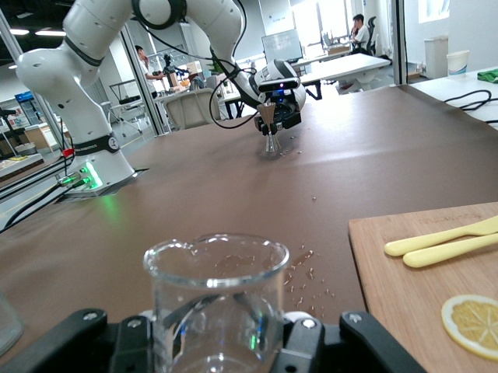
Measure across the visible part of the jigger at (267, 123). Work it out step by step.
Physical span: about 14.0 cm
Endpoints: (265, 102), (272, 153)
Span in pixels = sqrt((272 - 265)^2 + (153 - 102)^2) = 51 px
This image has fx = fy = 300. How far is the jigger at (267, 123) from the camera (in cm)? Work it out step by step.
Distance from the camera = focal length * physical span / span in pixels = 300 * 14.0 / 51 = 82.4 cm
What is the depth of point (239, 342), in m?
0.108
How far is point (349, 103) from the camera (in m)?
1.168
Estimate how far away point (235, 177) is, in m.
0.734
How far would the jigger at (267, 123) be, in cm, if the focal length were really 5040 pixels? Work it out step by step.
Distance from the camera = focal length * physical span / span in pixels = 5040 * 14.0 / 51 = 1383.5 cm
